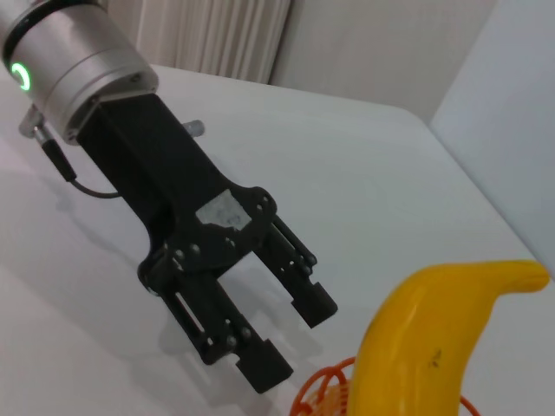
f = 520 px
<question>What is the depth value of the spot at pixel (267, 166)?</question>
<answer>47.4 cm.</answer>
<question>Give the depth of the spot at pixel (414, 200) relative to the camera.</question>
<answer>50.4 cm.</answer>
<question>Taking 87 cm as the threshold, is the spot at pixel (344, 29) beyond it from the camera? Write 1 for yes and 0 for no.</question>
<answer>1</answer>
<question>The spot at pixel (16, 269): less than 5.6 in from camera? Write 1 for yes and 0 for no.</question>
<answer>0</answer>
